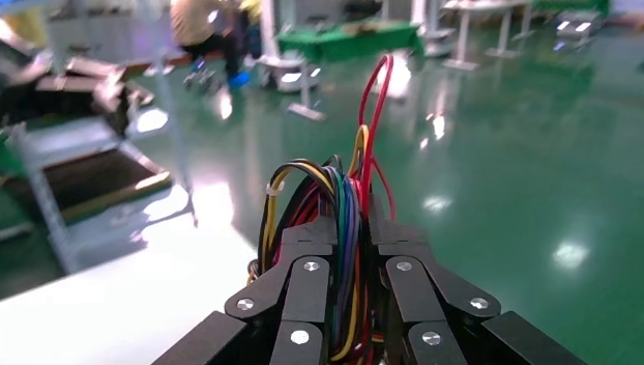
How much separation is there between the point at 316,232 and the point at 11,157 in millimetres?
1428

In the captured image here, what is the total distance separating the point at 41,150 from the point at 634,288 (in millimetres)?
2270

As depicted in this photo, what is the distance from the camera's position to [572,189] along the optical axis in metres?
2.526

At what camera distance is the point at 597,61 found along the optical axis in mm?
4645

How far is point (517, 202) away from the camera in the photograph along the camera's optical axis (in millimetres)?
2439

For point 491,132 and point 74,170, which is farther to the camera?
point 491,132

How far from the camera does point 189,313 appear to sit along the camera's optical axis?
85.4 centimetres

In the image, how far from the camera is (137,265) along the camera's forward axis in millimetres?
996

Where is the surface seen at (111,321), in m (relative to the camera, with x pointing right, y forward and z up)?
(-0.404, 0.850, -0.267)

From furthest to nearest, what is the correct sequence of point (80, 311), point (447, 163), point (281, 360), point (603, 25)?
point (603, 25) → point (447, 163) → point (80, 311) → point (281, 360)

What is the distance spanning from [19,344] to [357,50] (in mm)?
3046

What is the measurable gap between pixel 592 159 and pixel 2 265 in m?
3.325

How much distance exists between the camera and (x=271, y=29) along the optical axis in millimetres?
4225

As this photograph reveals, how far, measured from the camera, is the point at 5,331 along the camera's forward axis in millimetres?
848

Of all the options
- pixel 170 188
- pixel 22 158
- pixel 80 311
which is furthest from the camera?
pixel 170 188

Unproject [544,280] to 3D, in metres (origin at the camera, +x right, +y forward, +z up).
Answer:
(0.940, 1.892, -0.415)

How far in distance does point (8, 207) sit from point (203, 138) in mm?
1351

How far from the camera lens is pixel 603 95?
377.7 centimetres

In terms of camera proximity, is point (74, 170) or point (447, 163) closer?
point (74, 170)

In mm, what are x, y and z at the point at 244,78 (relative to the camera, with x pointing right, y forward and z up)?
(-767, 4527, 1028)

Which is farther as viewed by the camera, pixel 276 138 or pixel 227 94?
pixel 227 94

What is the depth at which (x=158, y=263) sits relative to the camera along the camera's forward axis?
99.9 cm

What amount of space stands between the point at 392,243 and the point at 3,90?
295 mm
